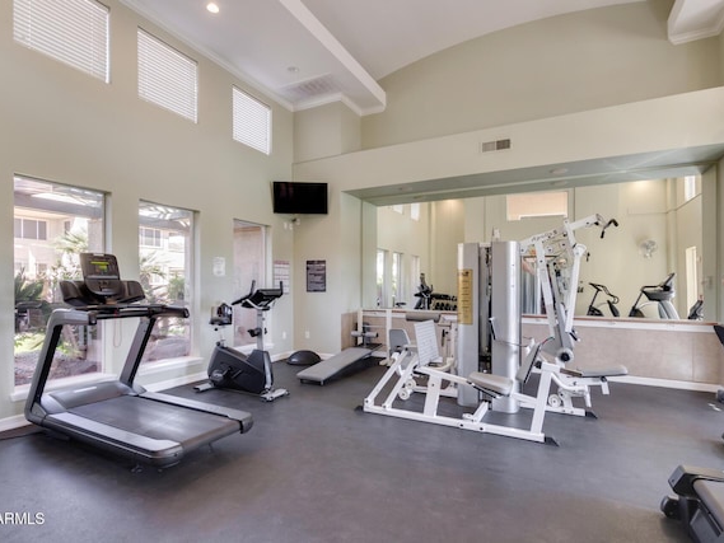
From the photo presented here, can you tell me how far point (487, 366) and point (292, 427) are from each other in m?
2.31

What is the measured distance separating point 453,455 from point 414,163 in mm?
4554

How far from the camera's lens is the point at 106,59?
4.42m

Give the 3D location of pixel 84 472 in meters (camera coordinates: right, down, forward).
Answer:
(-2.08, 1.50, 2.77)

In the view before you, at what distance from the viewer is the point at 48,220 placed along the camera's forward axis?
13.2ft

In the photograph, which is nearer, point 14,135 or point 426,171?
point 14,135

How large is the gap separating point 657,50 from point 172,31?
7023 mm

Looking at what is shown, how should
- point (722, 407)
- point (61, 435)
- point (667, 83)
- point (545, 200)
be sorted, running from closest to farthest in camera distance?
1. point (61, 435)
2. point (722, 407)
3. point (667, 83)
4. point (545, 200)

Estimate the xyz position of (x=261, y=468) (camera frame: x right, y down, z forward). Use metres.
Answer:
(-0.77, 1.50, 2.82)

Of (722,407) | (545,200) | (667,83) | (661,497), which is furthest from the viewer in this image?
(545,200)

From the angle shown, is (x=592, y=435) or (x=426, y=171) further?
(x=426, y=171)

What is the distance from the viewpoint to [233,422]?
10.3 feet

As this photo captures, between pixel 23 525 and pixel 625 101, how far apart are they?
319 inches

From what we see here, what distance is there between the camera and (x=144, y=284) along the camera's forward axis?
4.86 meters

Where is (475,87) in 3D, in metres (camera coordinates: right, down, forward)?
(2.04, -3.33, 6.69)

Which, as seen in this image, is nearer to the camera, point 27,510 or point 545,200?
point 27,510

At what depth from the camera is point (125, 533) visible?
2.09m

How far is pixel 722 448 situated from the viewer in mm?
3229

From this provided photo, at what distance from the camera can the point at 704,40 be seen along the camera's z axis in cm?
528

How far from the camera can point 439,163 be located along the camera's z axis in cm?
598

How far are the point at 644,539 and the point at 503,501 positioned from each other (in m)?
0.74

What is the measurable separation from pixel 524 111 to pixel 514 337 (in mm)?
4202

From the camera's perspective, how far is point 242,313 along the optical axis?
629cm
